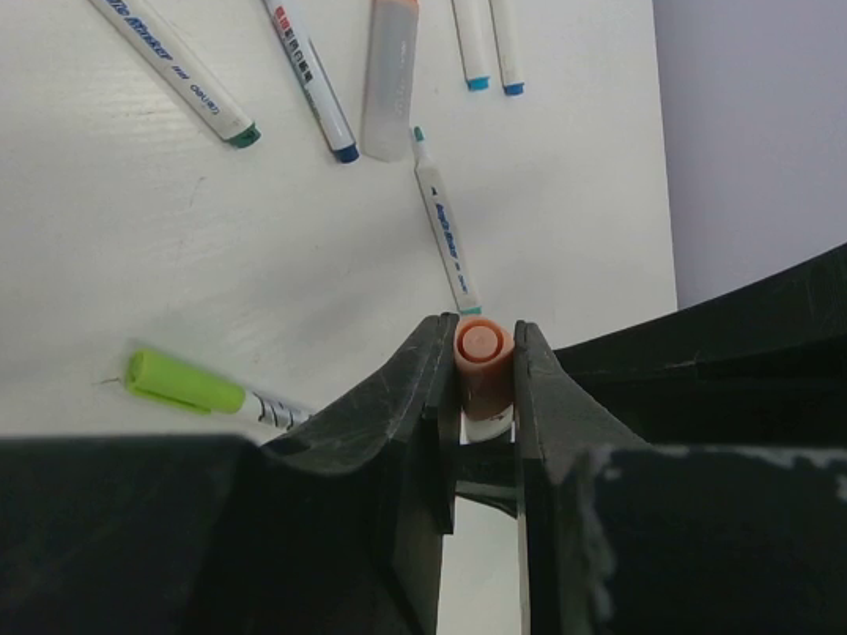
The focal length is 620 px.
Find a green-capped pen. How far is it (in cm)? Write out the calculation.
Location: (188, 383)
Endpoints: (212, 412), (222, 376)
Size in the image = sqrt((222 - 212)**2 + (412 - 376)**2) = 37 px
Actual size ~ 1.3 cm
Distance = focal length * actual size / size in the image = 620 * 1.3 / 37 = 21.8 cm
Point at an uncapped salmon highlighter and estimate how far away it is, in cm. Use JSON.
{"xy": [392, 54], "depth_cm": 28.7}
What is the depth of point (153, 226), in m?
0.205
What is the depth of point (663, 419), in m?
0.161
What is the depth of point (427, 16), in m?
0.326
